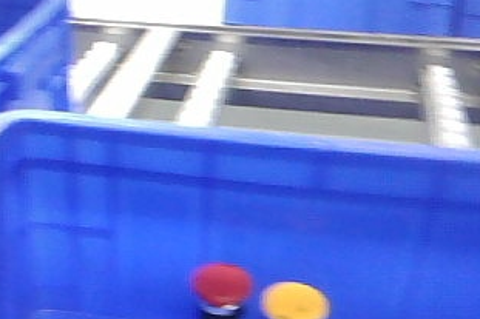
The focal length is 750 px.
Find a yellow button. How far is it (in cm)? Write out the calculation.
Pixel: (294, 304)
Edges: (261, 306), (329, 306)
Apparent size = 329 − 261 = 68 px
Actual size ≈ 3.9 cm
Distance from the camera = focal length × actual size ÷ apparent size = 750 × 3.9 ÷ 68 = 43.0 cm
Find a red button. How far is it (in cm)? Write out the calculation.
Pixel: (223, 284)
Edges: (190, 285), (252, 285)
Apparent size = 252 − 190 = 62 px
Actual size ≈ 3.7 cm
Distance from the camera = focal length × actual size ÷ apparent size = 750 × 3.7 ÷ 62 = 44.8 cm
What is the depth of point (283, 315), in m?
0.43
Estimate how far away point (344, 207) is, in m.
0.45
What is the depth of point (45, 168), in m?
0.48
